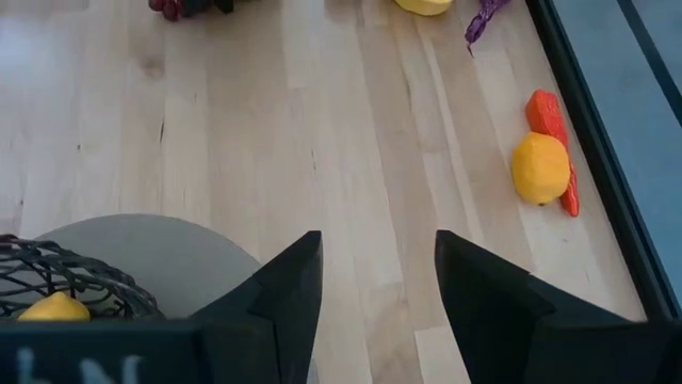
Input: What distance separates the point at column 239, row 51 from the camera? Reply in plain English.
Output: Maybe 414 mm.
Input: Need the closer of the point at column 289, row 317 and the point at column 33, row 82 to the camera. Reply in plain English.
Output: The point at column 289, row 317 is nearer.
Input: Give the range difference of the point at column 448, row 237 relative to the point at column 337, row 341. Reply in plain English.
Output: My estimate is -226 mm.
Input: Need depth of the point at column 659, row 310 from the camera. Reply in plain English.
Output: 345 mm or so.
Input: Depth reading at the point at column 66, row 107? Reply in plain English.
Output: Roughly 380 mm from the viewpoint.
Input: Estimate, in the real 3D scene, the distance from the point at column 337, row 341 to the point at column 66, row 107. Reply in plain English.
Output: Approximately 389 mm.
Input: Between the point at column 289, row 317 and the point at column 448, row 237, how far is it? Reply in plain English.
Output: roughly 51 mm
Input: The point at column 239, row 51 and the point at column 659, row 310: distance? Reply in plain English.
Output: approx 536 mm
